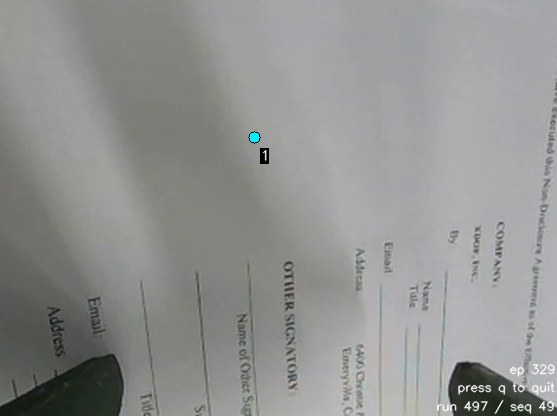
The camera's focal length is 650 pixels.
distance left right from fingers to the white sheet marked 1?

left: 0.7 cm

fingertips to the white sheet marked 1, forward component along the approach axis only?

4.4 cm

